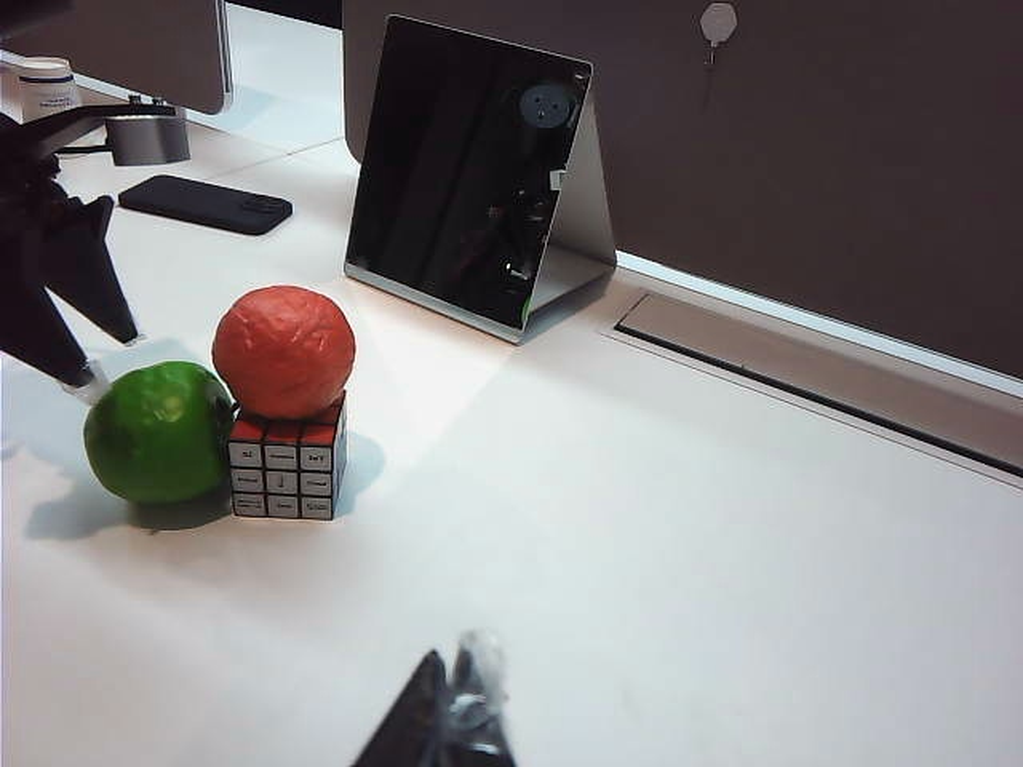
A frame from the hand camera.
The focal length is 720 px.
[INFO] the orange-red fruit grasp width: 75 millimeters
